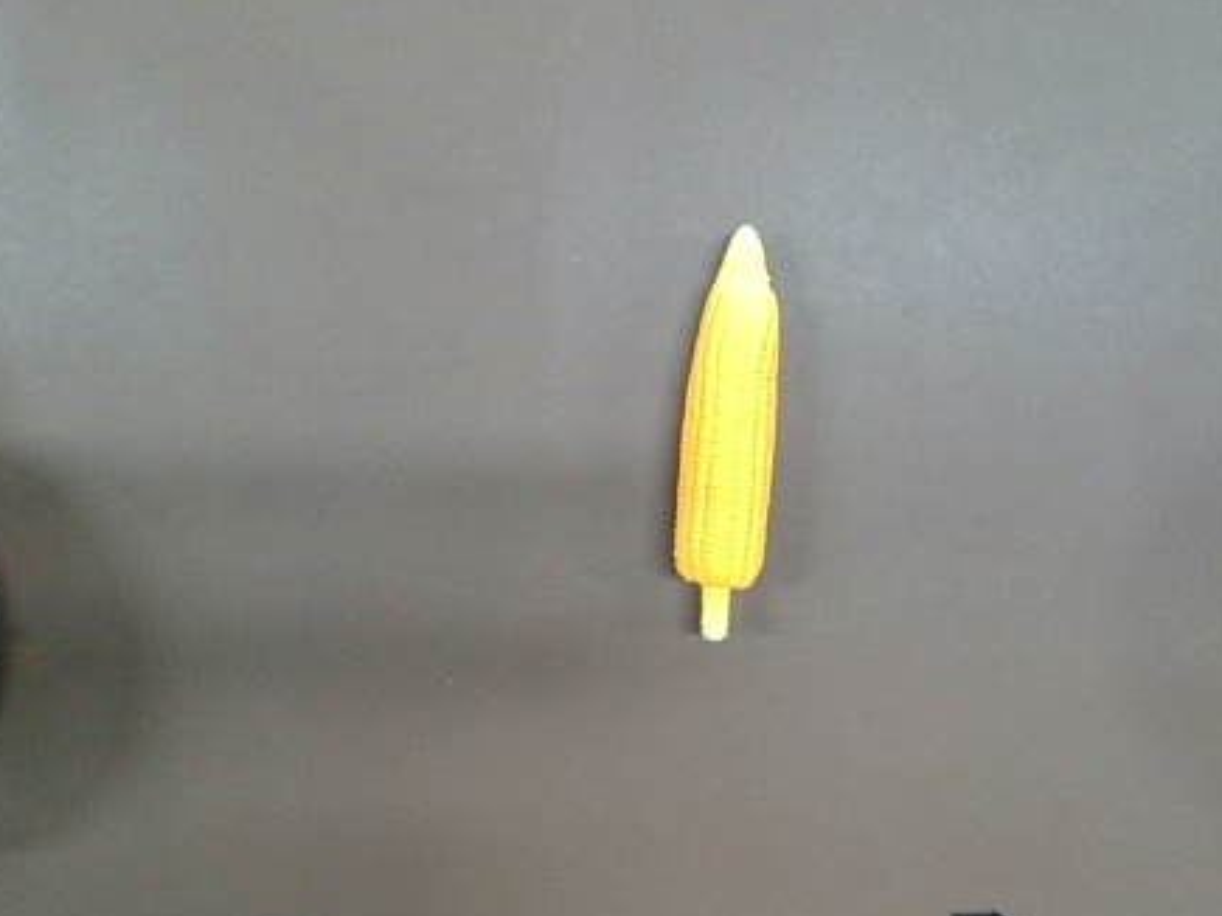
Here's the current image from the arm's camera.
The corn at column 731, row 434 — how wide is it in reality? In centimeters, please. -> ~4.7 centimeters
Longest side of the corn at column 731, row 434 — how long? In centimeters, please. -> ~20.9 centimeters
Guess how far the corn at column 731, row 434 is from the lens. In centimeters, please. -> ~53.3 centimeters
